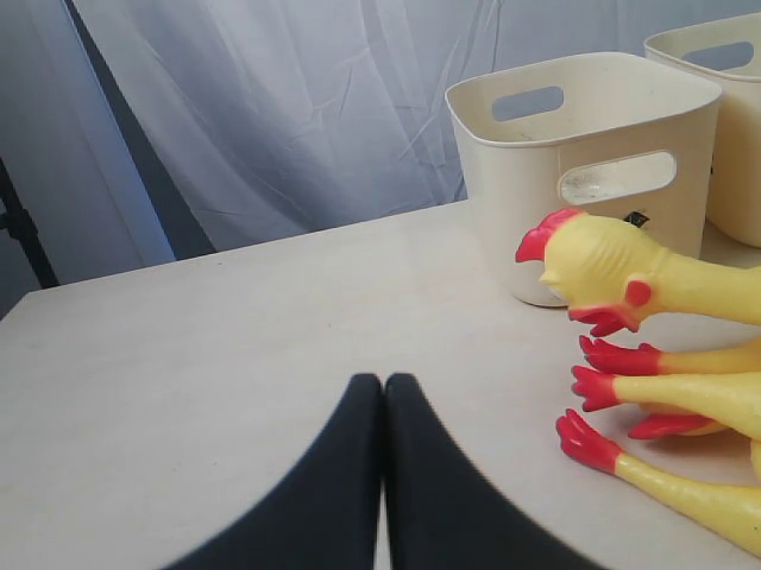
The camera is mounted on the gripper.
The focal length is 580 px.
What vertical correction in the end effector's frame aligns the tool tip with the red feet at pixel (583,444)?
13.6 centimetres down
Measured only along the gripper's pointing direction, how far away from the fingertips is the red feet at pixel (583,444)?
16.5 centimetres
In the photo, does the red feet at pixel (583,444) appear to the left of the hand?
no
